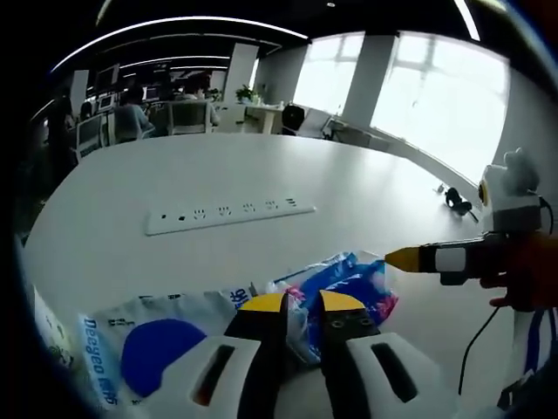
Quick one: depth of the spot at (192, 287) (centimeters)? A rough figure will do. 16 cm.
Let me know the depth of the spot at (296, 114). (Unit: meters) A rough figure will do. 2.01 m.
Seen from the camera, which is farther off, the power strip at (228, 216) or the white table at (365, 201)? The white table.
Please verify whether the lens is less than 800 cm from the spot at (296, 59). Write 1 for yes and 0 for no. 1
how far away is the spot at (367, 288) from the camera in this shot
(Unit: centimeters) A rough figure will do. 19 cm.
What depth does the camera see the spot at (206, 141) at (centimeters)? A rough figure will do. 56 cm.
